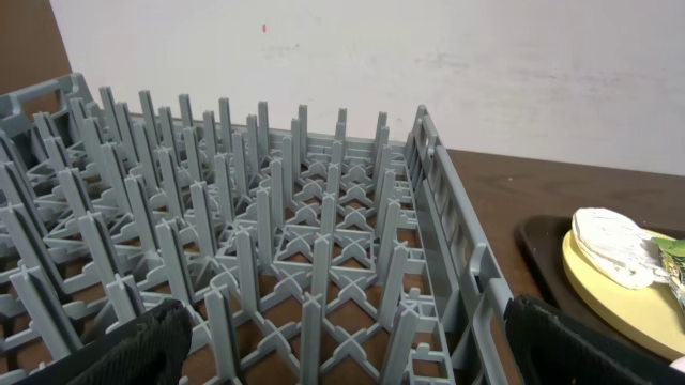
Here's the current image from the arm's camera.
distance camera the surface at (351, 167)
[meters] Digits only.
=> 0.480
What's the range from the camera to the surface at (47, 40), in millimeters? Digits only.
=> 561
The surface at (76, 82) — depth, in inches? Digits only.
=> 17.9
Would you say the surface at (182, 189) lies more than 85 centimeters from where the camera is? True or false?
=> false
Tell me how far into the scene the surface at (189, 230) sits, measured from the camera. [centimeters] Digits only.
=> 33.5
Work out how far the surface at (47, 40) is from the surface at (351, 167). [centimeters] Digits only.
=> 54.4
